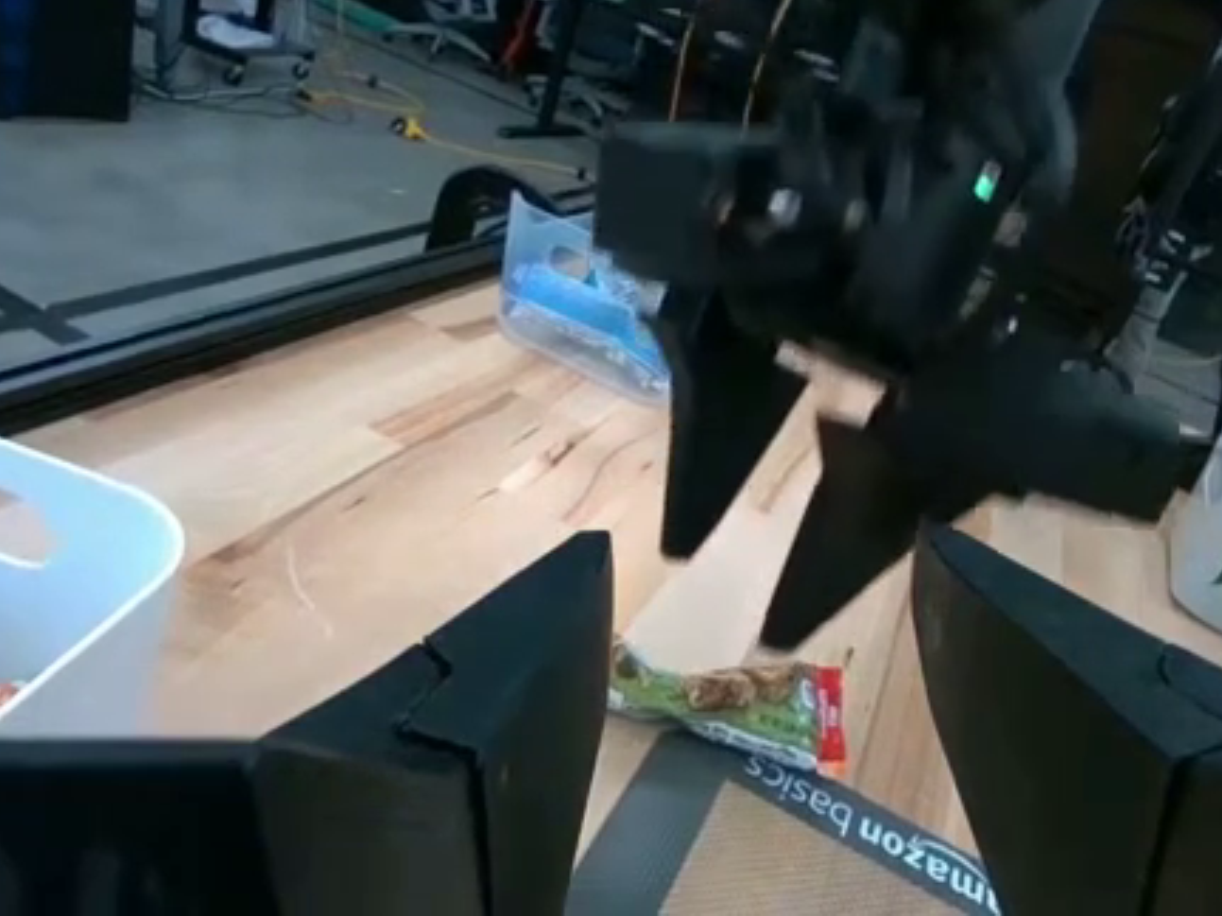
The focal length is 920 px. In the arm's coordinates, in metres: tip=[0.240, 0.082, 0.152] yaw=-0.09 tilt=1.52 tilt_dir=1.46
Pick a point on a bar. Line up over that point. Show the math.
Bar: pixel (749, 699)
Spot straight below the gripper: below the picture
Gap right in the picture ~ 0.057 m
Gap up in the picture ~ 0.156 m
Picture right, in the arm's axes = (cos(yaw), sin(yaw)) = (cos(-0.09), sin(-0.09)) = (0.996, -0.090)
Picture up, in the arm's axes = (-sin(yaw), cos(yaw)) = (0.090, 0.996)
Move = gap right * picture right + gap up * picture up = 0.057 * (0.996, -0.090) + 0.156 * (0.090, 0.996) = (0.071, 0.150) m
New position = tip + move = (0.240, 0.082) + (0.071, 0.150) = (0.311, 0.232) m
Distance to move = sqrt(0.071**2 + 0.150**2) = 0.166 m
Lined up already (within 0.02 m)? 0.166 >= 0.02, so no
